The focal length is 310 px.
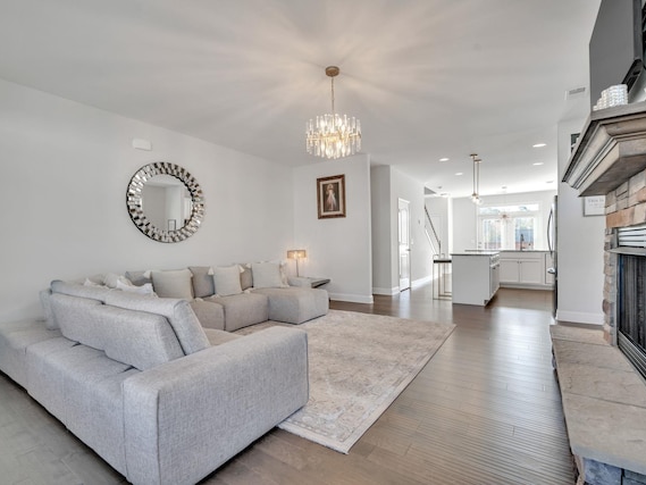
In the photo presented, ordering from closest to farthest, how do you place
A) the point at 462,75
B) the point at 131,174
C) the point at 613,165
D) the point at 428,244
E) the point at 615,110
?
1. the point at 615,110
2. the point at 613,165
3. the point at 462,75
4. the point at 131,174
5. the point at 428,244

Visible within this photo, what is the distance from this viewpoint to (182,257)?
15.4 ft

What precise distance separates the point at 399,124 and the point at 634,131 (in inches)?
127

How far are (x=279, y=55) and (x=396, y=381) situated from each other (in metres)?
2.96

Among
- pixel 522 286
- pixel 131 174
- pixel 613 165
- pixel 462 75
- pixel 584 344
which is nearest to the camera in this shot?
pixel 613 165

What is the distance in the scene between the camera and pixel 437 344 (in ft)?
11.5

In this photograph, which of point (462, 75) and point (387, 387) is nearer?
point (387, 387)

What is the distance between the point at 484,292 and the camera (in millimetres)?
5559

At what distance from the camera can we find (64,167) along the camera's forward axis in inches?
138

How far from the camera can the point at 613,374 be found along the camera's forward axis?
1.87 metres

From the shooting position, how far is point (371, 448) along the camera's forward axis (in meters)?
1.78

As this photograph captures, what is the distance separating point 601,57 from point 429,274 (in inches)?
313

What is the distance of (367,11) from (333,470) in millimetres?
2873

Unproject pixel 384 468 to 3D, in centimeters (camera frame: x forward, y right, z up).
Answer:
(162, 32, -118)

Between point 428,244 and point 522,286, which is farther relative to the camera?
point 428,244

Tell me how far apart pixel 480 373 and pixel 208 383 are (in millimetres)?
2367

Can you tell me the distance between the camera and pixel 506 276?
7816mm

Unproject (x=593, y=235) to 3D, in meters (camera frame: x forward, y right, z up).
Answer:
(4.22, 3.71, 0.09)

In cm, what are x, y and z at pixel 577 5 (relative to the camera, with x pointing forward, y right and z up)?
(212, 175, 164)

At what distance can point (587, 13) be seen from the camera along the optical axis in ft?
7.19

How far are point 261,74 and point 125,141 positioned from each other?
2.23m

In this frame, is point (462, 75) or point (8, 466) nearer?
point (8, 466)

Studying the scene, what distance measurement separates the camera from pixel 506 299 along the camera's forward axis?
6.21 metres
